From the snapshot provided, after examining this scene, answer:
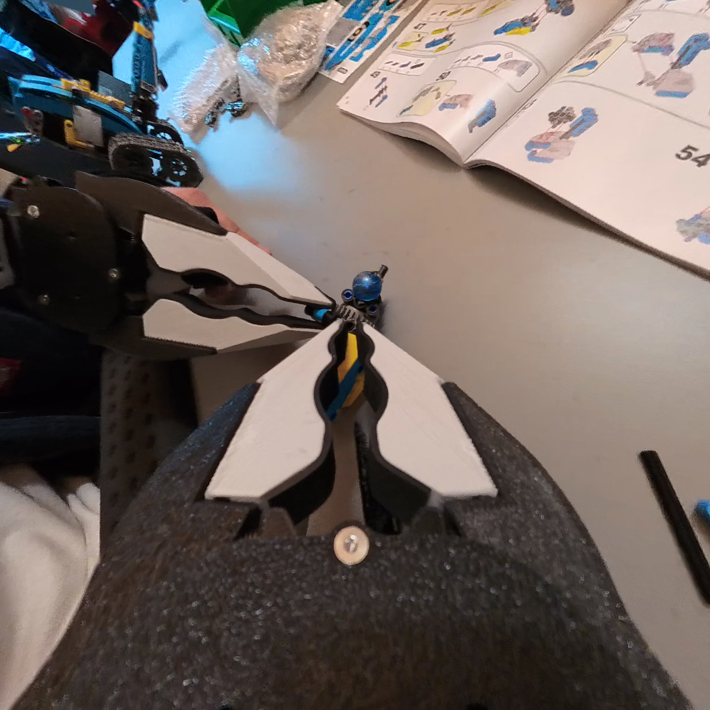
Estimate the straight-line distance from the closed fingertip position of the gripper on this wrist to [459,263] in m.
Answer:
0.08

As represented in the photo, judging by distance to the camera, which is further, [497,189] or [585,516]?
[497,189]

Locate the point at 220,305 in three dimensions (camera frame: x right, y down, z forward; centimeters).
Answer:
(-9.8, -3.6, 21.6)

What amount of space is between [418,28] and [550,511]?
1.296ft

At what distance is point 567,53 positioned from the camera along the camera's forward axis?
0.18 m

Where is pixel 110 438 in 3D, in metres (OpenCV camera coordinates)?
(-0.211, 0.072, 0.257)

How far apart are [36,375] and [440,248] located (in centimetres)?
40.8

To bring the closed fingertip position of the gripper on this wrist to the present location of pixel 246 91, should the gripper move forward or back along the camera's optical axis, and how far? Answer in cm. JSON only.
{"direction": "forward", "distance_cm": 23.1}

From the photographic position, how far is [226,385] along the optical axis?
242mm

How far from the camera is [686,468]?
109mm

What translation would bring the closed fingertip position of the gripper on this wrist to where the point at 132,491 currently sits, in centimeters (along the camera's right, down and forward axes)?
(-16.4, 11.6, 6.8)

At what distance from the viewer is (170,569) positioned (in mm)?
52

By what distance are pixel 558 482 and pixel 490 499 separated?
8.6 centimetres

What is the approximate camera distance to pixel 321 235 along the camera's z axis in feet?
0.82

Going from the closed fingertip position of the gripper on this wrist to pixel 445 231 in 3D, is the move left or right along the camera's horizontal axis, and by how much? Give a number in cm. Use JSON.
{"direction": "right", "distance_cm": 5.9}

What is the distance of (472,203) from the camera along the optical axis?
19.0 centimetres

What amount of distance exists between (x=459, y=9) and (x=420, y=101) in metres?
0.12

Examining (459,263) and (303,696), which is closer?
(303,696)

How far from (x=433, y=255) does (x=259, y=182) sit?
0.24 m

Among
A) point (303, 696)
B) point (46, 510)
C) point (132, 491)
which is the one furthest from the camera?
point (46, 510)

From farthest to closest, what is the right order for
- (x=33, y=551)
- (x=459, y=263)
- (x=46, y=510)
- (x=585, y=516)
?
(x=46, y=510) → (x=33, y=551) → (x=459, y=263) → (x=585, y=516)

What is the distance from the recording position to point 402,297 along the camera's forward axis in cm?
19.1

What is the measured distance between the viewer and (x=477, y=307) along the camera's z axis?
166 mm

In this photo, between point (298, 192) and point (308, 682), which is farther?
point (298, 192)

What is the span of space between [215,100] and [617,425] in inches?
24.53

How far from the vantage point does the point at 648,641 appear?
0.10 metres

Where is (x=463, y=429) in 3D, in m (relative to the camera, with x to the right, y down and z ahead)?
(0.029, 0.020, 0.079)
